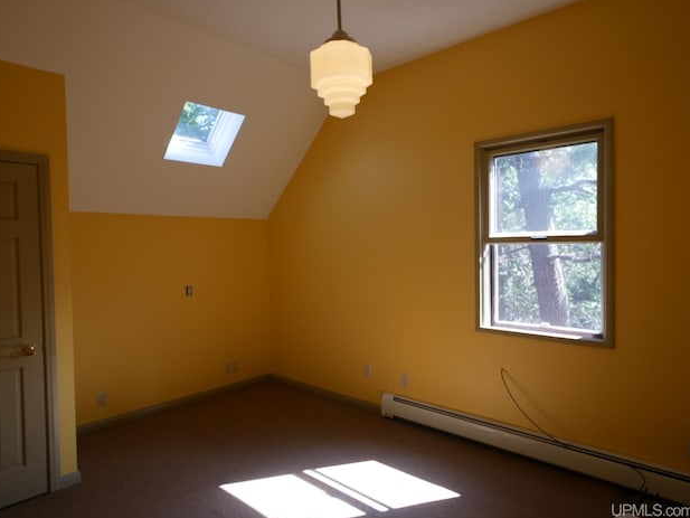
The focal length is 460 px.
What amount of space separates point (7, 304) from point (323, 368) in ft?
9.47

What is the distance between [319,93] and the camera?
186cm

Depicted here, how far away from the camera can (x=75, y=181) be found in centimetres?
363

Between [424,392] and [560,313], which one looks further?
[424,392]

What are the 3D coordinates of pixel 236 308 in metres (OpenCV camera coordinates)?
(-1.22, 0.55, 5.10)

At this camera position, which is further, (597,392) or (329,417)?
(329,417)

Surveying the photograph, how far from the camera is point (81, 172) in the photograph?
3.61m

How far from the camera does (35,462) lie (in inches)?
114

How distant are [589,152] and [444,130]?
3.65 feet

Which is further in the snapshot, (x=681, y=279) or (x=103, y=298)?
(x=103, y=298)

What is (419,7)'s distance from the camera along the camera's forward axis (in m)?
3.01

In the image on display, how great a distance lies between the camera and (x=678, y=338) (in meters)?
2.74

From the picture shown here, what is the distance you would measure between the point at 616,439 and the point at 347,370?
7.79 ft

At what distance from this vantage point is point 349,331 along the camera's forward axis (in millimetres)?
4562

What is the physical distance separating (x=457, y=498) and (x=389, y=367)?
1.48 meters

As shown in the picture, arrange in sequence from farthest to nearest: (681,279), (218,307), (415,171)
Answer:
(218,307), (415,171), (681,279)

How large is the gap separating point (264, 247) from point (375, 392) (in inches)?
84.5

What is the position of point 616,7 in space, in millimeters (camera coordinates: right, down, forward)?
(1698, -1573, 2859)

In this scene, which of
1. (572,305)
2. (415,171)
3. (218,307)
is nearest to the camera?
(572,305)

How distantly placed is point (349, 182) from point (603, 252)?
232 centimetres

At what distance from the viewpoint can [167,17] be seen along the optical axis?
3.07 m

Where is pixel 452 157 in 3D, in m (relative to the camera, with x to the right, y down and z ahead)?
(0.87, -0.82, 3.70)

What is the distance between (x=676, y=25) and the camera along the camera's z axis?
2.66 metres
